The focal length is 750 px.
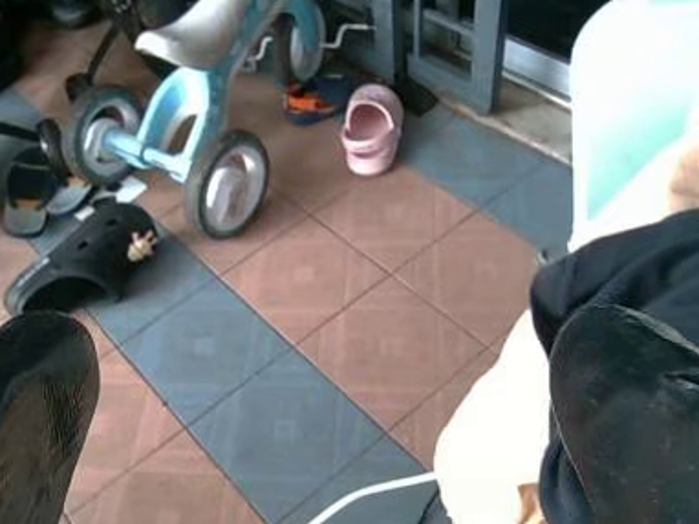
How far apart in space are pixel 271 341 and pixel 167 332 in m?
0.167

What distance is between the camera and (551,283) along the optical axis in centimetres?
33.5

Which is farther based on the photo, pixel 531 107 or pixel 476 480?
pixel 531 107

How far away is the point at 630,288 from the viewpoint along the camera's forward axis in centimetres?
30.0

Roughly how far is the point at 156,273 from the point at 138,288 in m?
0.038

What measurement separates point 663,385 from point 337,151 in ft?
4.103

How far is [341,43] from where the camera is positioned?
1379mm

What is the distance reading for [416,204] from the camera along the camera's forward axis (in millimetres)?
1203

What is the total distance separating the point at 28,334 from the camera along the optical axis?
81mm

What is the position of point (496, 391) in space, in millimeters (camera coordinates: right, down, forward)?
(69, 61, 352)

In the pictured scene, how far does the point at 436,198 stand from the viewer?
3.957 feet

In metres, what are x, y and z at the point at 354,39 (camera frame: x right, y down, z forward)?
(0.006, -0.404, 1.385)

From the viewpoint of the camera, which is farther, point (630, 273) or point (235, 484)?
point (235, 484)

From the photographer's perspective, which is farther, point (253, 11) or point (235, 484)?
point (253, 11)

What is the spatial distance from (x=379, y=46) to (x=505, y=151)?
0.983ft

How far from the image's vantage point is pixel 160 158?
120.7 centimetres

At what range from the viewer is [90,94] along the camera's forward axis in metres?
1.239

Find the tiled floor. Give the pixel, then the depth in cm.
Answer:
[258, 312], 110.8 cm
